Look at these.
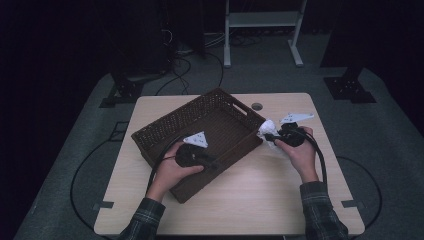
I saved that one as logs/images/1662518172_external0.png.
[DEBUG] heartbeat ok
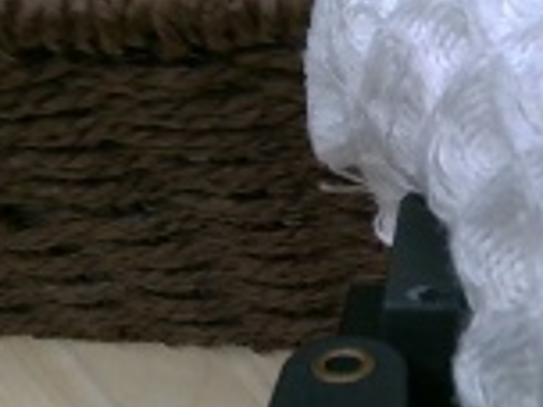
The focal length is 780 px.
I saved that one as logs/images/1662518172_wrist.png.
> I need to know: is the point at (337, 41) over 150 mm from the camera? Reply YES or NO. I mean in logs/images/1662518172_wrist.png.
NO
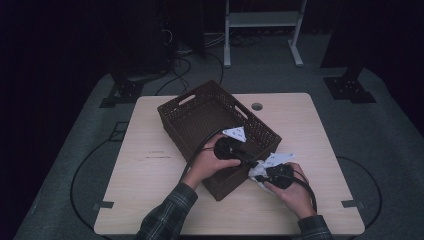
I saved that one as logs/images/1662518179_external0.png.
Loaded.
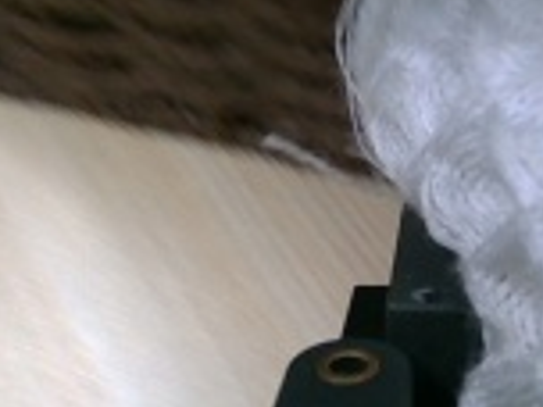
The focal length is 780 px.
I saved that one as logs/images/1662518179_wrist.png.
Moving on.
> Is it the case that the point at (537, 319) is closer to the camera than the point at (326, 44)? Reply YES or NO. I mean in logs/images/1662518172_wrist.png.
YES
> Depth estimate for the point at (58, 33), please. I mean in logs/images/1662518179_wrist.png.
approximately 145 mm
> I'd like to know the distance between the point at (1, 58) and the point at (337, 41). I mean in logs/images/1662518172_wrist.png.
approximately 61 mm
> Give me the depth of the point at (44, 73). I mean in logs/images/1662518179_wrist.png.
approximately 159 mm
